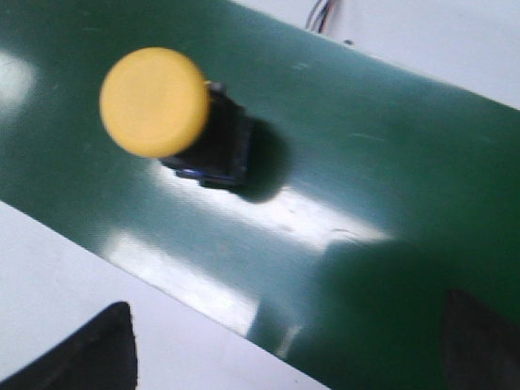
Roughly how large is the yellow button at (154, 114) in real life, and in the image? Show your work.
True span ≈ 3.6 cm
Endpoints: (154, 47), (154, 157)
Span in pixels = 157 - 47 = 110 px
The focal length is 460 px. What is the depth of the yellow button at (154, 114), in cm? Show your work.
Distance from the camera = focal length * true span / span in pixels = 460 * 3.6 / 110 = 15.1 cm
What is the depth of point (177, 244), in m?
0.226
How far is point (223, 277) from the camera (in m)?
0.220
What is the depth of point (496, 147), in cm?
20.3
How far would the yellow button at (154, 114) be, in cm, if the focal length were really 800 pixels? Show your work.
Distance from the camera = focal length * true span / span in pixels = 800 * 3.6 / 110 = 26.2 cm
